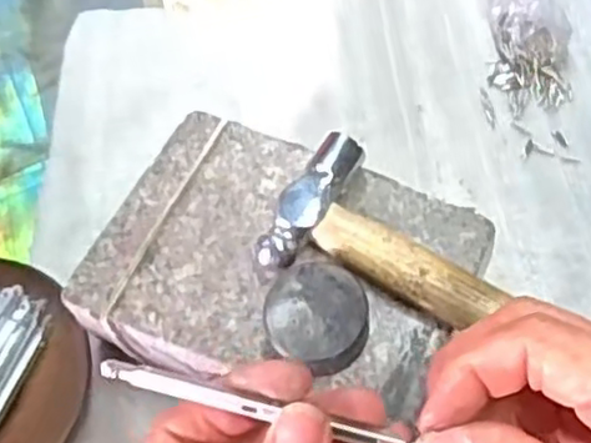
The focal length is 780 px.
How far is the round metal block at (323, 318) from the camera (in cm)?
29.5
